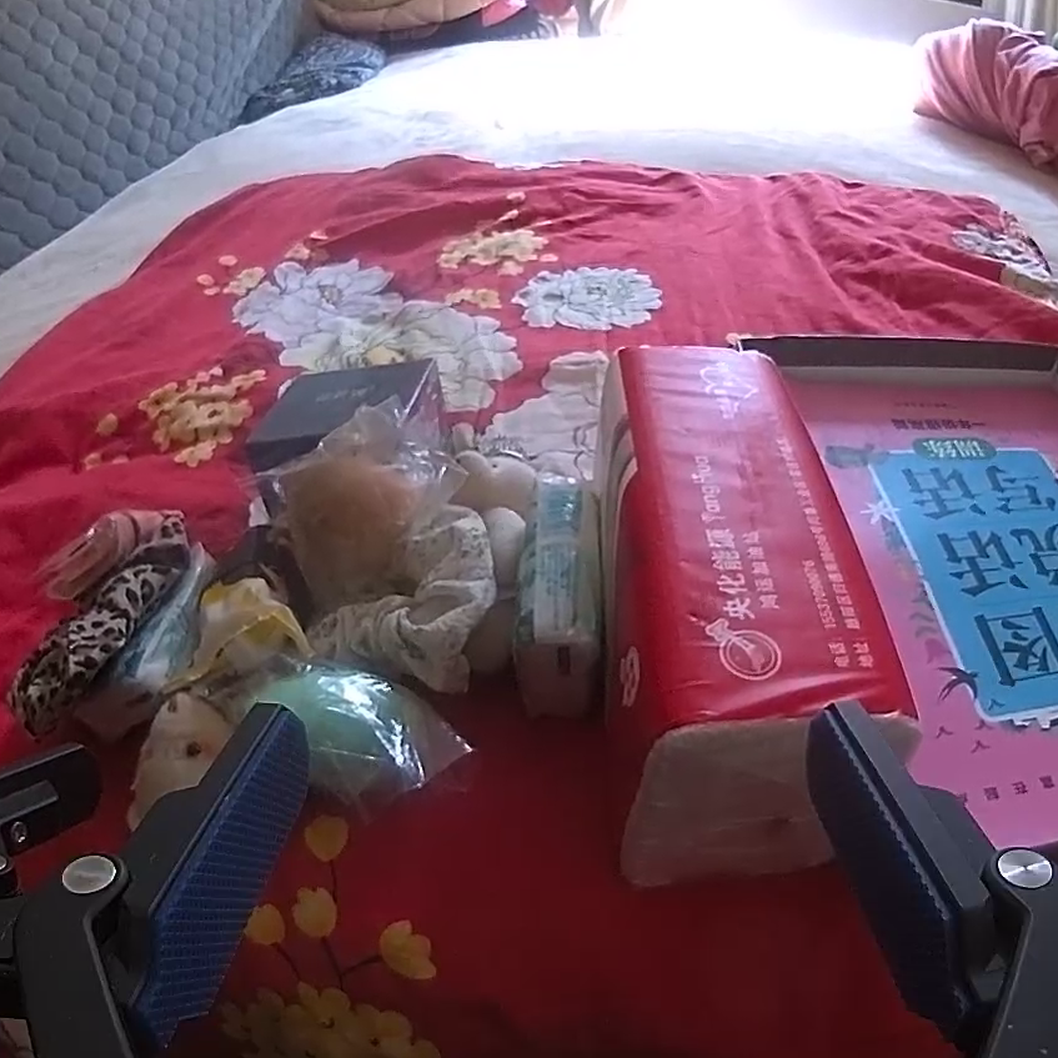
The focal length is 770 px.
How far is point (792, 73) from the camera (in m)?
1.275
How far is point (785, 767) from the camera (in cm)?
17.9
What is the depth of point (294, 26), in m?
1.480
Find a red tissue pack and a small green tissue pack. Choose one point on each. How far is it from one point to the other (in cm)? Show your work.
Red tissue pack: at (730, 575), depth ≈ 20.7 cm
Small green tissue pack: at (555, 615), depth ≈ 24.5 cm
Gap across the image ≈ 5.0 cm
Depth gap = 24.5 - 20.7 = 3.8 cm
Distance = √(gap across the image² + depth gap²) = √(5.0² + 3.8²) = 6.3 cm
